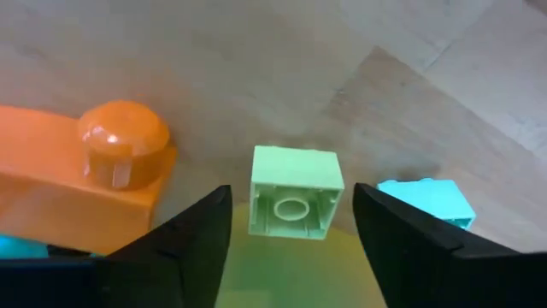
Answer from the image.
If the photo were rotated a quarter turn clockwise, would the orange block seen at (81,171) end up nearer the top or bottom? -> top
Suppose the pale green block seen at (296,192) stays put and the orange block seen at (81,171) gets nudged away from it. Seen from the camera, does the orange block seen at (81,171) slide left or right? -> left
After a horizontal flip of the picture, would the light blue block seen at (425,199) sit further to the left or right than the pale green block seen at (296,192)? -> left
